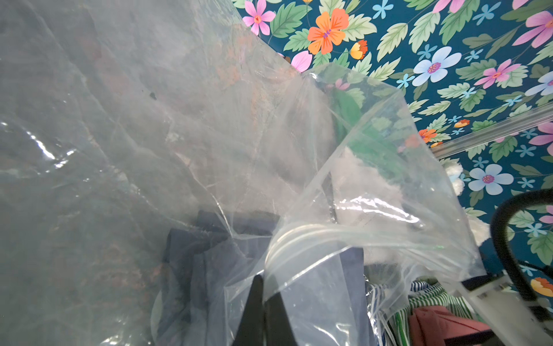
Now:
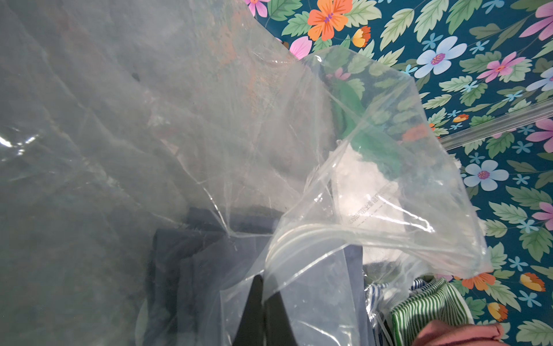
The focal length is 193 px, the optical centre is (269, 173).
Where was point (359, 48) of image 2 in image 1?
[357, 60]
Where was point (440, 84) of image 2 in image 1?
[438, 91]
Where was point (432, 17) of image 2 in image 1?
[425, 30]
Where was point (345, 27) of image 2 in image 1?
[342, 41]
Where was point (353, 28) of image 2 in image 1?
[350, 42]
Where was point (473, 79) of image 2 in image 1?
[470, 85]
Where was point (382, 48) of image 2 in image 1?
[379, 60]
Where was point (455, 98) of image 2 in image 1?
[454, 104]
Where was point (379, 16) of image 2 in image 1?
[375, 30]
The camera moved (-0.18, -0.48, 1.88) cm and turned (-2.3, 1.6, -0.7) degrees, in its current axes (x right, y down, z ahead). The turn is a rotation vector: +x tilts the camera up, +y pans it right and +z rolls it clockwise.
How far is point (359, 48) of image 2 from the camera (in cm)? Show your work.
In image 1: (357, 60)
Lens distortion: small, but non-square pixels can throw off triangulation
Depth by eye ≈ 39.3 cm
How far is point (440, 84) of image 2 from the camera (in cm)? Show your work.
In image 1: (438, 91)
Lens distortion: small
Corrected for the turn = (438, 91) rotated by (2.3, -1.6, 0.7) degrees = (433, 86)
Parallax in x = 433 − 440 = -7 px, too small to triangulate
Depth by eye ≈ 46.7 cm
